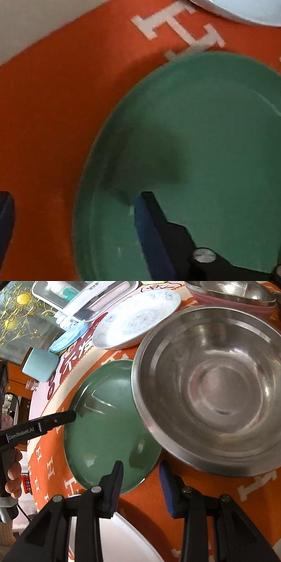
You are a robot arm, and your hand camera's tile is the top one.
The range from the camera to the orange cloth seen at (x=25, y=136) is 14 centimeters.
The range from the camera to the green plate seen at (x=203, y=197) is 16 centimeters.
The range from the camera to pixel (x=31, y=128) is 14 centimeters.
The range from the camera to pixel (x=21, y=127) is 14 centimeters.
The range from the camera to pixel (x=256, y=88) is 17 centimeters.
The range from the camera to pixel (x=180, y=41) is 17 centimeters.
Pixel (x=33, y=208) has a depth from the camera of 13 centimeters.
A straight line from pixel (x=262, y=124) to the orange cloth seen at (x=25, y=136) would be 14 centimeters long.
